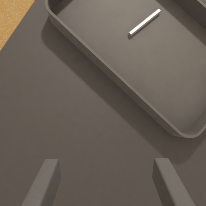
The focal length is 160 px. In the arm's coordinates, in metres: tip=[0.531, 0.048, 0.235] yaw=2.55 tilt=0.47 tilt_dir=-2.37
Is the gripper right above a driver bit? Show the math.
Driver bit: pixel (144, 22)
Going straight down, the gripper lands at: (96, 141)
Offset right in the picture ≈ 0.080 m
Offset up in the picture ≈ 0.189 m
Picture right, in the arm's axes = (cos(yaw), sin(yaw)) = (cos(2.55), sin(2.55)) = (-0.830, 0.558)
Picture up, in the arm's axes = (-sin(yaw), cos(yaw)) = (-0.558, -0.830)
Move = offset right × picture right + offset up × picture up = 0.080 × (-0.830, 0.558) + 0.189 × (-0.558, -0.830) = (-0.172, -0.112) m
New position = tip + move = (0.531, 0.048) + (-0.172, -0.112) = (0.359, -0.064) m
Distance to move = √((-0.172)² + (-0.112)²) = 0.205 m
Lined up (within 0.02 m)? 0.205 ≥ 0.02, so no
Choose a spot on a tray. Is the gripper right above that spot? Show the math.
Tray: pixel (158, 55)
Going straight down, the gripper lands at: (96, 141)
Offset right in the picture ≈ 0.104 m
Offset up in the picture ≈ 0.136 m
Picture right, in the arm's axes = (cos(yaw), sin(yaw)) = (cos(2.55), sin(2.55)) = (-0.830, 0.558)
Picture up, in the arm's axes = (-sin(yaw), cos(yaw)) = (-0.558, -0.830)
Move = offset right × picture right + offset up × picture up = 0.104 × (-0.830, 0.558) + 0.136 × (-0.558, -0.830) = (-0.162, -0.055) m
New position = tip + move = (0.531, 0.048) + (-0.162, -0.055) = (0.369, -0.007) m
Distance to move = √((-0.162)² + (-0.055)²) = 0.171 m
Lined up (within 0.02 m)? 0.171 ≥ 0.02, so no
